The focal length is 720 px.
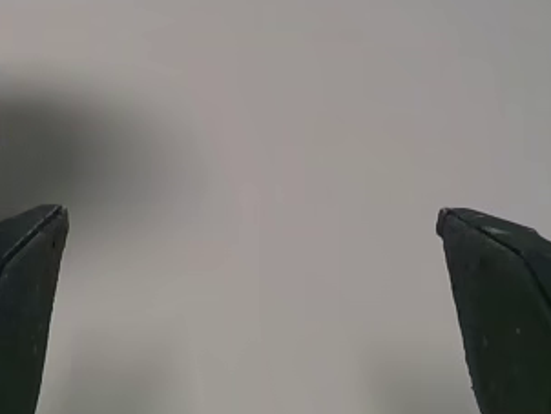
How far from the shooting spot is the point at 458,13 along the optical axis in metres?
0.346

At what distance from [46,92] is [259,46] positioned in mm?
91

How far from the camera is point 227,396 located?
0.519 feet

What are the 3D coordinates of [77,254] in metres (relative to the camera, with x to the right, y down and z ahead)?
(-0.050, 0.012, 0.179)

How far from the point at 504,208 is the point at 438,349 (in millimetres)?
69

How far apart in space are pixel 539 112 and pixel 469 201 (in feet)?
0.250

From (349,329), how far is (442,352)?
0.91 inches

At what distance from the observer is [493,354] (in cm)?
11.0

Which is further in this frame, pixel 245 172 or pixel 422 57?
pixel 422 57

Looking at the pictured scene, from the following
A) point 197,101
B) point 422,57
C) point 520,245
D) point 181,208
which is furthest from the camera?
point 422,57

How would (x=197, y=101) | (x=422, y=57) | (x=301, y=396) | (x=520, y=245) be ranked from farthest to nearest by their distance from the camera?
(x=422, y=57) → (x=197, y=101) → (x=301, y=396) → (x=520, y=245)

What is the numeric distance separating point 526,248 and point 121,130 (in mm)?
146

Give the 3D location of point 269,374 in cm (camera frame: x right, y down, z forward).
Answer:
(-0.2, 3.8, 16.6)

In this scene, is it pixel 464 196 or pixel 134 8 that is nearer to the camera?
pixel 464 196

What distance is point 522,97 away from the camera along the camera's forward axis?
0.967 feet

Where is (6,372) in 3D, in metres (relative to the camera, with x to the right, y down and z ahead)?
(-0.035, 0.022, 0.091)

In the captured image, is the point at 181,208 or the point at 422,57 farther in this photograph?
the point at 422,57

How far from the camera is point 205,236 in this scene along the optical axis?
0.641ft

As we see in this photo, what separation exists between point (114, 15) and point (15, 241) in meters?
0.196

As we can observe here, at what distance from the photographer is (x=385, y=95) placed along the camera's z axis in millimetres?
273

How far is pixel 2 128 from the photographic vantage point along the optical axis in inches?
8.29

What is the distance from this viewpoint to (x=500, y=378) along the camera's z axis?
107mm

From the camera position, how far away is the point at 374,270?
0.199 m
